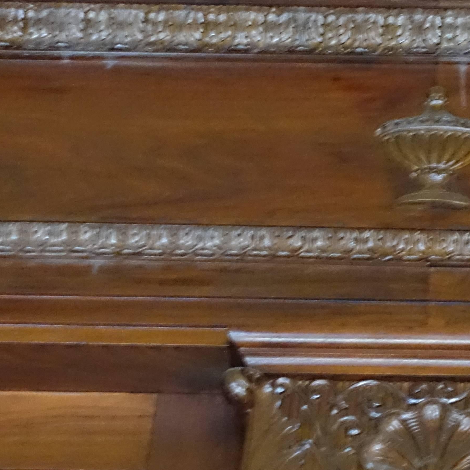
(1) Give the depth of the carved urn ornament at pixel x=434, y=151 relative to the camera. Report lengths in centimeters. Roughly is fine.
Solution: 147 centimeters.
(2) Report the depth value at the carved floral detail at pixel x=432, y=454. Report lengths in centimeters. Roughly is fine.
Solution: 140 centimeters.
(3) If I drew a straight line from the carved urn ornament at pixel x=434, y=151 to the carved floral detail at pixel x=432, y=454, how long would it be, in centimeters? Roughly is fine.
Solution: 24 centimeters.
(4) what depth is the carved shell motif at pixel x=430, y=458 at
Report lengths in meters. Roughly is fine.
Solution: 1.40 meters.
